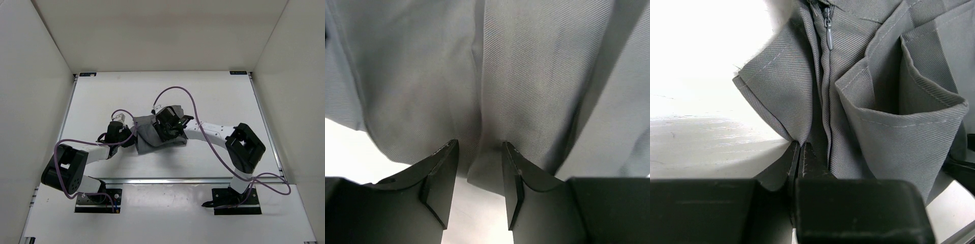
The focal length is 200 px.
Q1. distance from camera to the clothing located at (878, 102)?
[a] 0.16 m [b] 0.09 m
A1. a

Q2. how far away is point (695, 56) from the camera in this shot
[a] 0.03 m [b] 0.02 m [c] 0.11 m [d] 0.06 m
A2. c

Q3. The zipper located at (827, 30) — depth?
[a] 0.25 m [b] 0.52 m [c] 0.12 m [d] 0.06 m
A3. c

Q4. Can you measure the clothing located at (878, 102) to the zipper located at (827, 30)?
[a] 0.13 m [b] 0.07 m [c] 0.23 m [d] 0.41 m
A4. b

